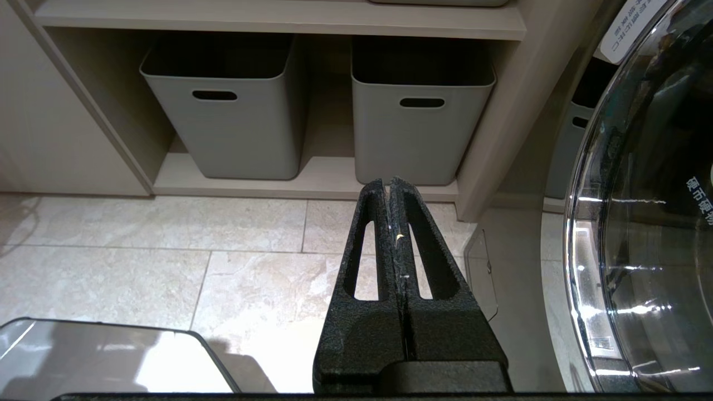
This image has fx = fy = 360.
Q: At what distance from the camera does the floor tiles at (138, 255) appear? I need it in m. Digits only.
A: 0.775
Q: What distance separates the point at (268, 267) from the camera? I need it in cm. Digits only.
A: 76.8
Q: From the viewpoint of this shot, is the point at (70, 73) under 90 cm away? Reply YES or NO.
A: YES
